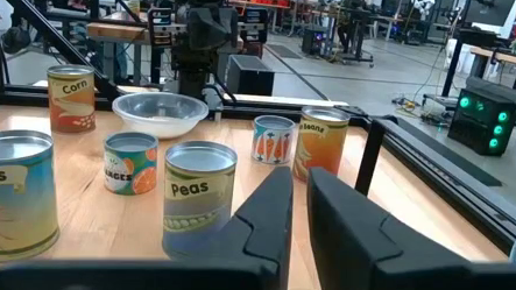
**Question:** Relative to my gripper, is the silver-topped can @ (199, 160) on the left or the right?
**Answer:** I'm going with left.

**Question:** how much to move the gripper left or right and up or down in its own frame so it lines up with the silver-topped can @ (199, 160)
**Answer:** Shift 69 mm to the left and 97 mm down.

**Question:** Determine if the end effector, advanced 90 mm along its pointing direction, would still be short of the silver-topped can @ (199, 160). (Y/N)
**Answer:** Y

